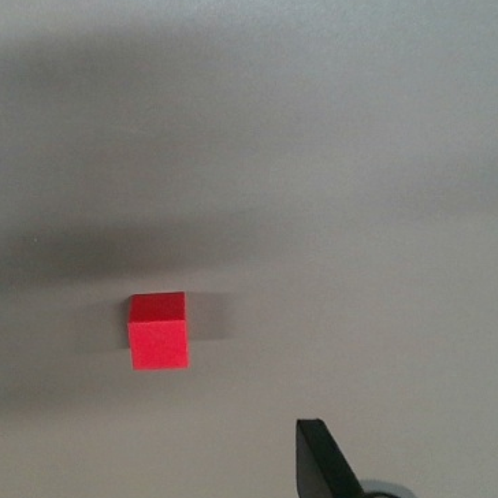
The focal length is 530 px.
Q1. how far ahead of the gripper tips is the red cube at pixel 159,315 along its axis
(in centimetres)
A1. About 16.1 cm.

